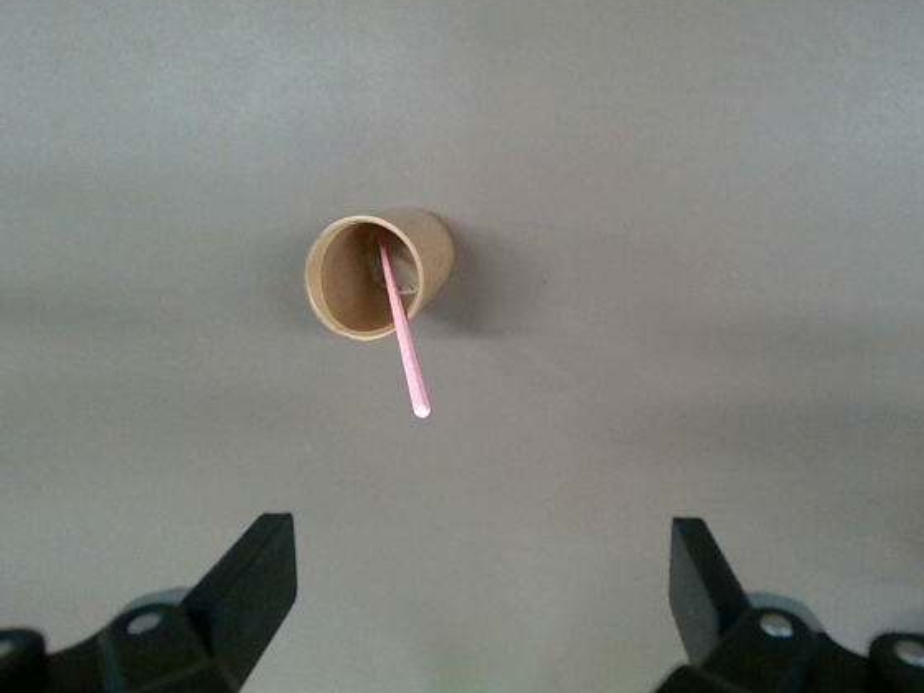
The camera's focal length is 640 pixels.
* **the tan-brown cup at (342, 271) in-plane fingertip correction:** 0.124 meters to the left / 0.045 meters up
* **fingertips → the pink chopstick at (419, 400):** 0.214 meters
* **end effector approach offset of the tan-brown cup at (342, 271):** 0.308 meters
